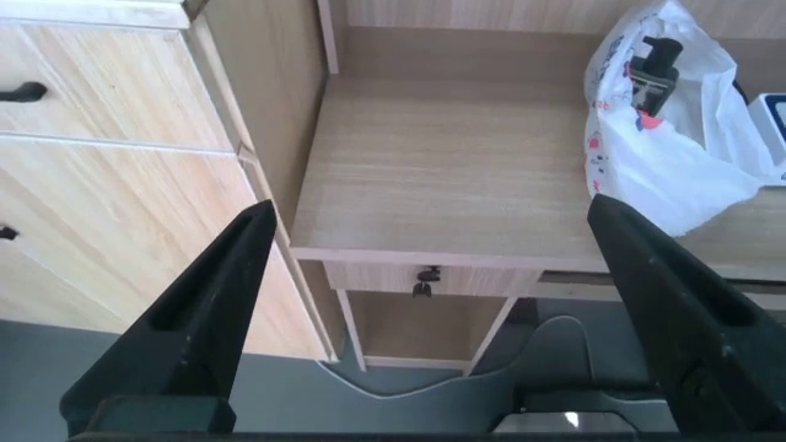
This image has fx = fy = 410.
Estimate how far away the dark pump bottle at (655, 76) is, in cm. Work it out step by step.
Real size ≈ 5.6 cm
Endpoints: (630, 73), (676, 79)
Size in the image = √((676 − 630)² + (79 − 73)²) = 46 px
Distance = focal length × real size / size in the image = 410 × 5.6 / 46 = 49.9 cm
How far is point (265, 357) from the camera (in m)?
1.127
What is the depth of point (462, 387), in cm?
108.0
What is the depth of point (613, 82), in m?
0.490
